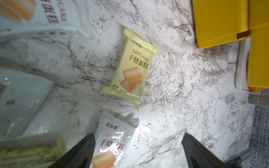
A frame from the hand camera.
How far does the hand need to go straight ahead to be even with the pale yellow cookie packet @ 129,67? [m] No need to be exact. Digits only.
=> 0.05
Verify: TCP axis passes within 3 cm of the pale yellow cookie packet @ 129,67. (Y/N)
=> N.
